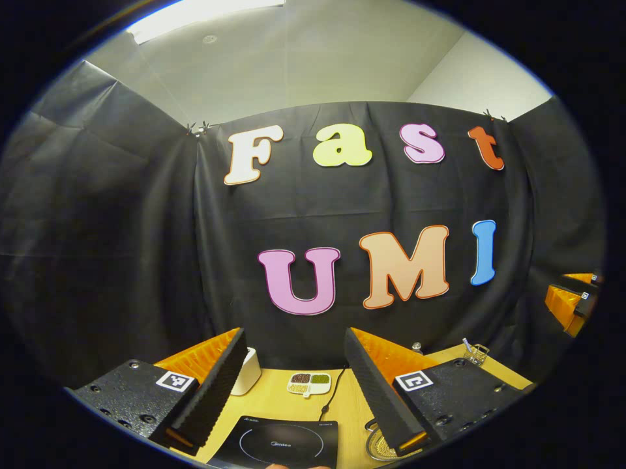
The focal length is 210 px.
Looking through the camera, the white divided dish at (308, 382) is about 56.6 cm away.
Out of pixel (157, 310) and pixel (258, 147), closest to the camera is pixel (157, 310).
Looking at pixel (135, 237) and pixel (407, 308), the camera sits closer to pixel (135, 237).
From pixel (426, 267) to the white divided dish at (308, 382) it is 63.1 cm.
